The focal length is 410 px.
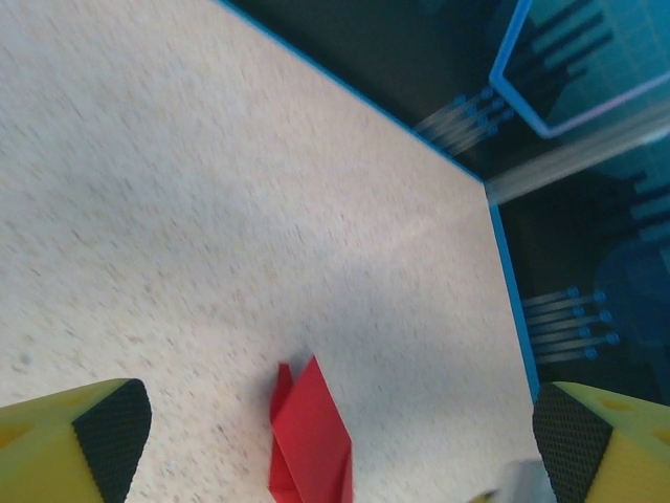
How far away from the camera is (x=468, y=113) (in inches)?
27.45

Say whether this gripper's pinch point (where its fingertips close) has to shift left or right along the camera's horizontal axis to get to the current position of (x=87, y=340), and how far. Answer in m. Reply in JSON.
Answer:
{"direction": "left", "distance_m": 0.163}

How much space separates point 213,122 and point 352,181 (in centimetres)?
19.7

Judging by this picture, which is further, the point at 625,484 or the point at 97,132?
the point at 97,132

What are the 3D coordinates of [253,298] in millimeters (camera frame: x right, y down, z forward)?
(-73, 42, 365)

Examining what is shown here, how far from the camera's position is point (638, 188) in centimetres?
71.4

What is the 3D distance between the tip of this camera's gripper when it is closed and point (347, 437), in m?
0.321

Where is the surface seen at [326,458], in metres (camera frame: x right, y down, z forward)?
(-0.007, 0.174, 0.340)

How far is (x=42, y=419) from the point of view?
70mm

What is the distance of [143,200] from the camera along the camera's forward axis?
1.058 ft

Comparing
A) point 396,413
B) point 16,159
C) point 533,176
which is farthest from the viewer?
point 533,176

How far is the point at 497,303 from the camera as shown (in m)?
0.715

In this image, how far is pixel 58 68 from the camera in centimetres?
30.9

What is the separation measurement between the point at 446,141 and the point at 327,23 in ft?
1.084

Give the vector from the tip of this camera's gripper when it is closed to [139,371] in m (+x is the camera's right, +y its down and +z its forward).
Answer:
(-0.136, 0.049, 0.187)

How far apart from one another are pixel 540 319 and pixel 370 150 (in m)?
0.483

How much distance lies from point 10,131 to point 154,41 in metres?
0.167

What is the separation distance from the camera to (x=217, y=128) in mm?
400

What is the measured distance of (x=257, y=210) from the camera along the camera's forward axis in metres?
0.401

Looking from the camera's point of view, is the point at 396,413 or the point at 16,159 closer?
the point at 16,159

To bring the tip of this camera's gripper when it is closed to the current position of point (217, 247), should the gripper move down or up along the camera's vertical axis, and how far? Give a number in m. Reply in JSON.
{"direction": "up", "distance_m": 0.037}

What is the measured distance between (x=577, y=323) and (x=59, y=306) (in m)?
0.783

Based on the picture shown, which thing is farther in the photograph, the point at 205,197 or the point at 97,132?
the point at 205,197

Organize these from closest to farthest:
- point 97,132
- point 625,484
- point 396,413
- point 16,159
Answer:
point 625,484 < point 16,159 < point 97,132 < point 396,413

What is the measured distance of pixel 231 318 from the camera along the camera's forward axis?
13.50 inches

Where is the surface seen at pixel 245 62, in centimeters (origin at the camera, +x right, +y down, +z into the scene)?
(-10.2, -21.4, 46.0)

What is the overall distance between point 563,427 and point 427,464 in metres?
0.427
